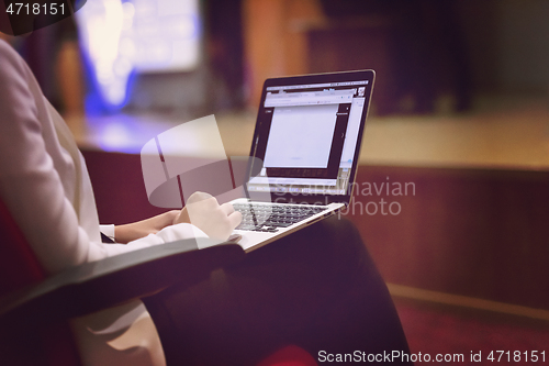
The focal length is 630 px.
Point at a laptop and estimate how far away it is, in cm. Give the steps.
Location: (302, 154)
Edges: (249, 251), (342, 73)
Span in the image = sqrt((342 - 249)**2 + (251 - 73)**2) = 201 px
Real span ~ 33.2 cm
Distance from the camera = focal length * real span / span in the image = 630 * 33.2 / 201 = 104.1 cm
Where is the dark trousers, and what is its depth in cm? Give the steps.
Location: (283, 302)
Edges: (160, 326), (384, 285)
Span in the image = sqrt((384 - 160)**2 + (326 - 285)**2) = 228 px
Real span ~ 36.4 cm
Distance from the camera = focal length * real span / span in the image = 630 * 36.4 / 228 = 100.6 cm
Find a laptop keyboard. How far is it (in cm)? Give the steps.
Location: (272, 215)
Edges: (243, 218), (325, 208)
Span in the image = sqrt((325 - 243)**2 + (218 - 208)**2) = 83 px
Real span ~ 12.4 cm
Distance from the camera = focal length * real span / span in the image = 630 * 12.4 / 83 = 94.1 cm
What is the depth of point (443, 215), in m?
1.529
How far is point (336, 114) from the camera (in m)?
1.036
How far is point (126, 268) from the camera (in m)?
0.659
